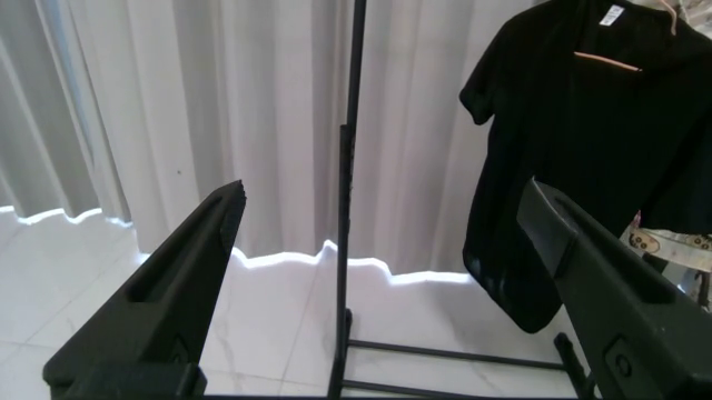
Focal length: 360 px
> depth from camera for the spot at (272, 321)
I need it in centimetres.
Around 119 cm.
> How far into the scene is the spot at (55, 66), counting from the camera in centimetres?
Around 125 cm.
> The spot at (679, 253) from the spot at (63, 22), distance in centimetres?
Around 174 cm.
